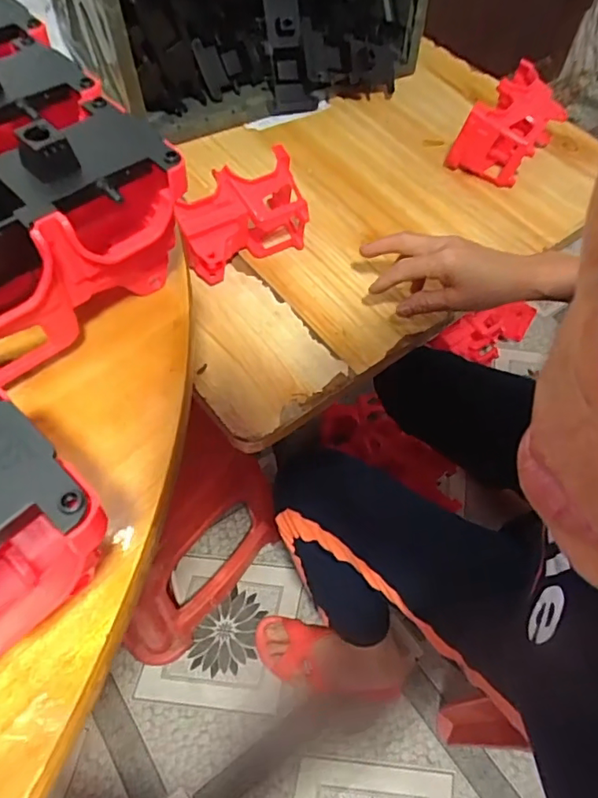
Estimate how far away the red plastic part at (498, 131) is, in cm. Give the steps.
Opposite edges: (532, 63), (446, 166)
Actual span ≈ 17.1 cm
Span in pixels = √((532 − 446)² + (166 − 63)²) = 134 px
Focal length ≈ 550 px
Distance from the camera = focal length × actual span ÷ span in pixels = 550 × 17.1 ÷ 134 = 70.2 cm
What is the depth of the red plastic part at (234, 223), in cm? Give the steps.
Opposite edges: (185, 250), (306, 201)
Actual span ≈ 13.9 cm
Span in pixels = √((306 − 185)² + (250 − 201)²) = 131 px
Distance from the camera = focal length × actual span ÷ span in pixels = 550 × 13.9 ÷ 131 = 58.4 cm
